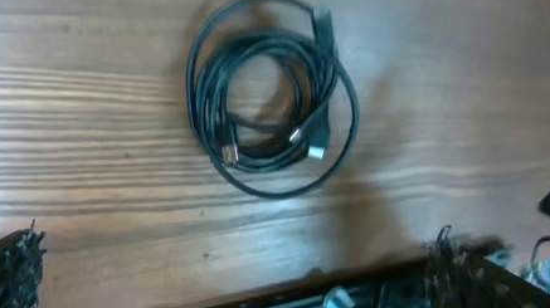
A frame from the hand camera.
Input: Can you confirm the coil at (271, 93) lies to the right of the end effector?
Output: Yes.
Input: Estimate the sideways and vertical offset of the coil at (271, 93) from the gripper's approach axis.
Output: 2.8 cm right / 7.4 cm down.
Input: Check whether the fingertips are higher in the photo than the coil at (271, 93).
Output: No.
